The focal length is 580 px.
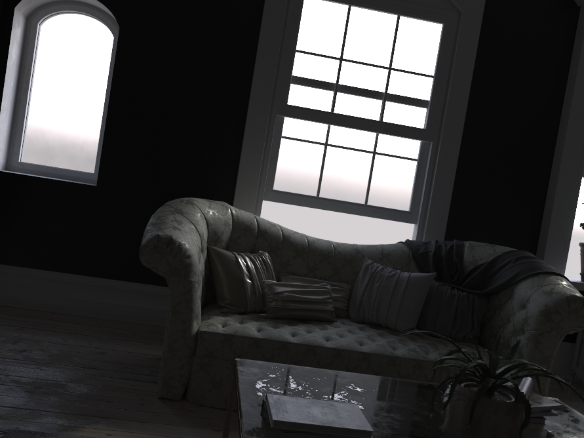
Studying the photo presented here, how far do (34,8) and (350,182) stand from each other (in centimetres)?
306

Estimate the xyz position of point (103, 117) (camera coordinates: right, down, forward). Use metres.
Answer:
(-1.65, -0.88, 5.04)

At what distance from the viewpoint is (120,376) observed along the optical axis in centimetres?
355

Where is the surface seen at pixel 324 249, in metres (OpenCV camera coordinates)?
(0.24, 0.23, 4.42)

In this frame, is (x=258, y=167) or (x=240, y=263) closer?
(x=240, y=263)

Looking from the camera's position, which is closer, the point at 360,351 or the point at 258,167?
the point at 360,351

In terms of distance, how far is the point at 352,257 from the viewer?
4435 millimetres

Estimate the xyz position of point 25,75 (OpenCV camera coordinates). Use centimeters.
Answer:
(-228, -123, 493)

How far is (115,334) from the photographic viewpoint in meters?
4.43

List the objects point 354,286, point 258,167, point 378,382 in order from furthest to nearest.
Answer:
point 258,167
point 354,286
point 378,382

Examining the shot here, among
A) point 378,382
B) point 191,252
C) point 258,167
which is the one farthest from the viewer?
point 258,167

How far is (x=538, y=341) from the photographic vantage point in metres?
3.56

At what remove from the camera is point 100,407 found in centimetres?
306

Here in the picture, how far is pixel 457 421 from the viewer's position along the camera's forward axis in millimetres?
1832

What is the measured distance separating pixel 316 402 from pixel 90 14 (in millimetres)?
4281

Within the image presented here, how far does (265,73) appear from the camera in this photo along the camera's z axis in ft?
15.6

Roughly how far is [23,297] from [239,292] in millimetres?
2079

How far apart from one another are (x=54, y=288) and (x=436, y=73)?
3.68m

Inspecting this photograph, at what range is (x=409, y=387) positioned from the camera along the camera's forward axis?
2393 mm

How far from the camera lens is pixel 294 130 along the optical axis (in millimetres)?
4928

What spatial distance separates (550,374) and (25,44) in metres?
4.79

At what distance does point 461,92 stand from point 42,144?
364 centimetres

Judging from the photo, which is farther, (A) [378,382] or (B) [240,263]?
(B) [240,263]
